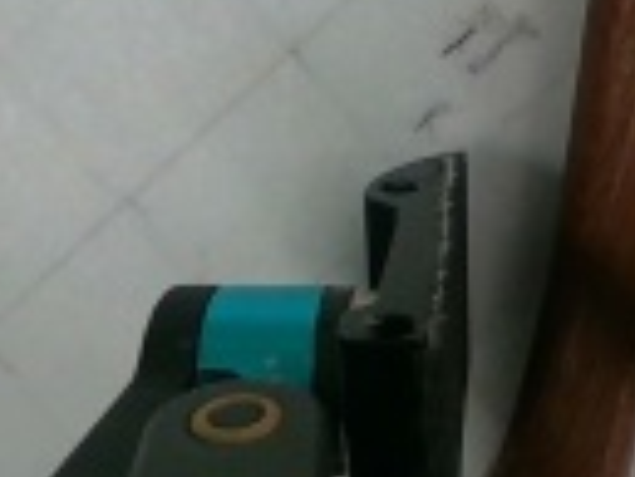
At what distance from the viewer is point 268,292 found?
7.9 cm

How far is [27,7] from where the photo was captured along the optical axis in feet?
0.36

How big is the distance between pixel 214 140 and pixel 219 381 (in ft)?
0.12

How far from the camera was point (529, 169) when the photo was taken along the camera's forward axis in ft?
0.34

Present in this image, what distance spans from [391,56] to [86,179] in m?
0.03

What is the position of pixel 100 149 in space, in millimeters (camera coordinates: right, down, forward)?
(-21, -9, 112)

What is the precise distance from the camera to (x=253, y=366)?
77 mm

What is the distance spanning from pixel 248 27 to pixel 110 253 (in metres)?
0.03

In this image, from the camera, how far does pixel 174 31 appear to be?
4.25 inches

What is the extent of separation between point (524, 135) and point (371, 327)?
40mm

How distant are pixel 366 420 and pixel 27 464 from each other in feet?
0.21

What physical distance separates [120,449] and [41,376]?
50 mm

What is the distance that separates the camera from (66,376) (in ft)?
0.39

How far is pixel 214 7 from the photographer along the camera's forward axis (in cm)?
10.6

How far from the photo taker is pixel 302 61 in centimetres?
10.5

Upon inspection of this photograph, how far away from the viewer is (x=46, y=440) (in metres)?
0.12

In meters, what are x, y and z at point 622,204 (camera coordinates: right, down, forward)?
(0.025, -0.003, 0.084)

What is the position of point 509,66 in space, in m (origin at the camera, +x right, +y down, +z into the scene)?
(0.018, -0.016, 0.100)
